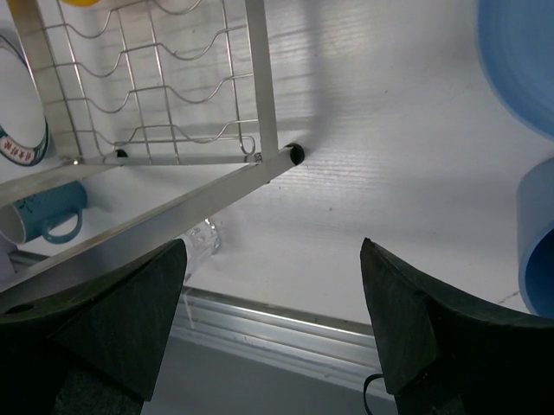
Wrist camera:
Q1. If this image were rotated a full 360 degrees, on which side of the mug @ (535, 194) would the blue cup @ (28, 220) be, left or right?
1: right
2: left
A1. 2

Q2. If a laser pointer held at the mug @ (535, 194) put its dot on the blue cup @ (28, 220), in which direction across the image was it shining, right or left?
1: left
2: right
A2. 1

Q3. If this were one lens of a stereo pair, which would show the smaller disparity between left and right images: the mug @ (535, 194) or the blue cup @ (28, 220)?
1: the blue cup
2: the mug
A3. 1

